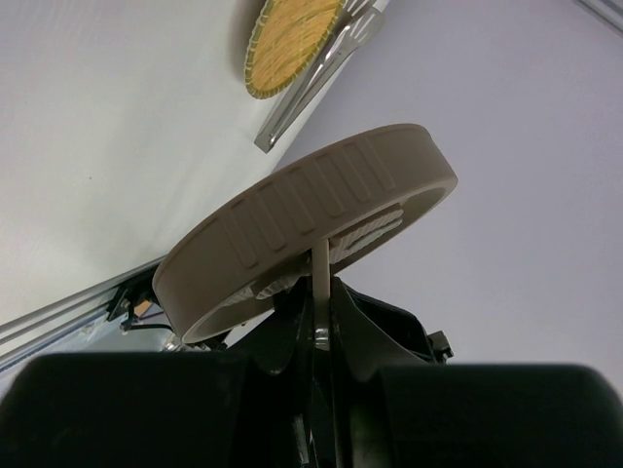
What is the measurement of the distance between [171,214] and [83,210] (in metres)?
0.171

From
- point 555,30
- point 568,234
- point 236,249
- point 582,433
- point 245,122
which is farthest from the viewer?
point 568,234

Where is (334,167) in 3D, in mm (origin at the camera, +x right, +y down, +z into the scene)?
(4, -17, 95)

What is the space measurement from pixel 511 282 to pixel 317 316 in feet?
2.559

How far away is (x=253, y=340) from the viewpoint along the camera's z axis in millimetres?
84

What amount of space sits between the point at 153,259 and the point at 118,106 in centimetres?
31.0

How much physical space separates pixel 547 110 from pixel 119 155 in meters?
0.728

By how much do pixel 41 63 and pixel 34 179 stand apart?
0.272ft

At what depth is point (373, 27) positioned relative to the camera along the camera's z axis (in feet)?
1.962

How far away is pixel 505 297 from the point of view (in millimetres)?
780

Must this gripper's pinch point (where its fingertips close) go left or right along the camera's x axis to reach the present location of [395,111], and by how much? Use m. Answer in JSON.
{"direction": "right", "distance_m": 0.157}

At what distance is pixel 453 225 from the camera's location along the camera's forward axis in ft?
2.542

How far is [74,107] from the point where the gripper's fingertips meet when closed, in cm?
19.9

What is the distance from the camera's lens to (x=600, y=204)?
0.710 meters

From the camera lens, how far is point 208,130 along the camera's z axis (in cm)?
41.2

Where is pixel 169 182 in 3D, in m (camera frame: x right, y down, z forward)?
(-0.161, -0.057, 0.417)

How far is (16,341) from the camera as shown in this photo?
358 millimetres

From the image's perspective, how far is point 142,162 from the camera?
0.342m

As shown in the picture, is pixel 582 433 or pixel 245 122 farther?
pixel 245 122

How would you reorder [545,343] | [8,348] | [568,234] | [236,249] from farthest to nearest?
[545,343], [568,234], [8,348], [236,249]

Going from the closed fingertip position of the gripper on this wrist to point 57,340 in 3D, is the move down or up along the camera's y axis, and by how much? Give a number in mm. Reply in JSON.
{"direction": "down", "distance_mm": 101}

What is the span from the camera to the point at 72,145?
0.835 feet

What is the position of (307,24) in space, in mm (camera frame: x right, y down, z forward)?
(-10, -232, 419)

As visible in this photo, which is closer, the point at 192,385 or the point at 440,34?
the point at 192,385

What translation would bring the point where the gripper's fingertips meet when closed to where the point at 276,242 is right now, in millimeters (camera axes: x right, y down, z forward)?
(-10, -17, -57)

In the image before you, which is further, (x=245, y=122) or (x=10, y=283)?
(x=245, y=122)
